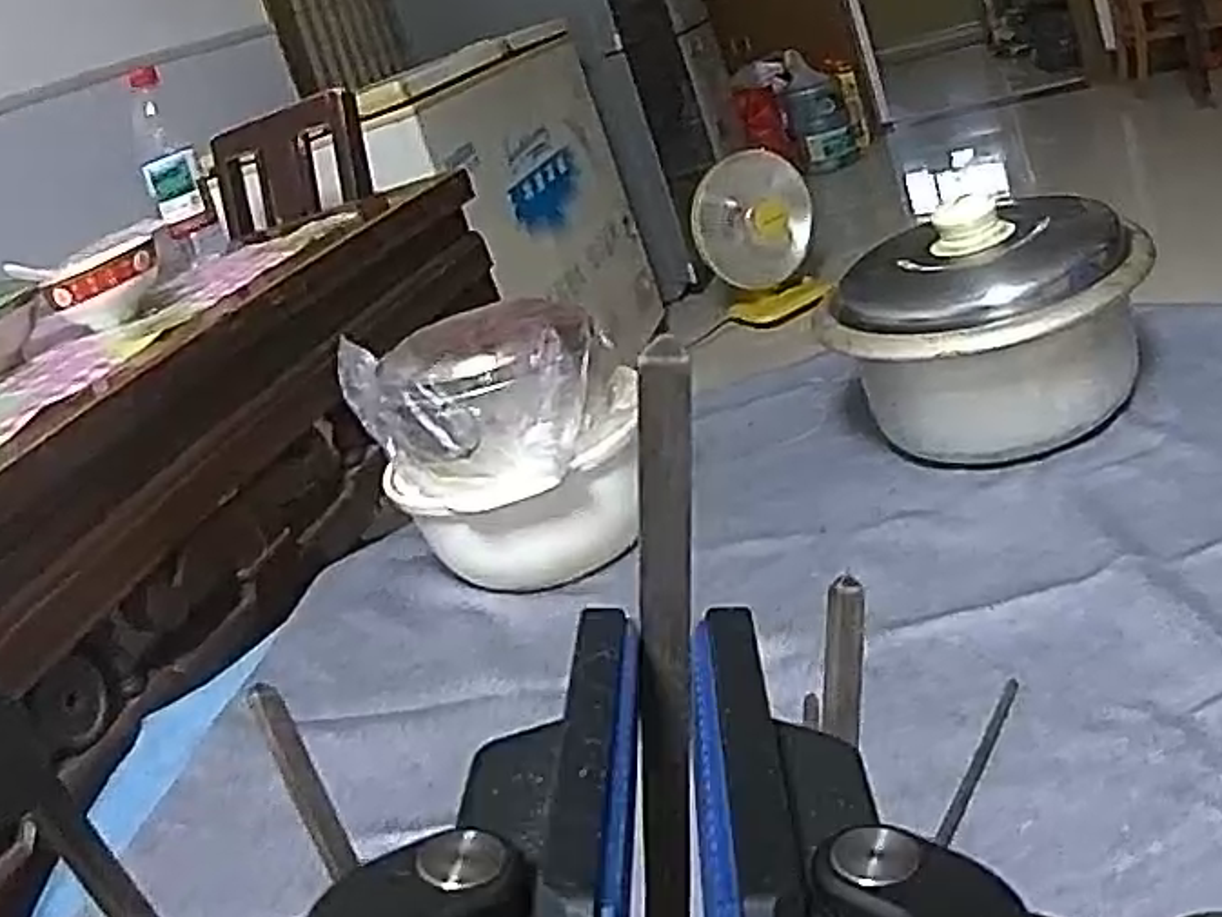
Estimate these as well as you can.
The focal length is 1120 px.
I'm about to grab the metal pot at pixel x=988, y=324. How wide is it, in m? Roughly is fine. 0.19 m
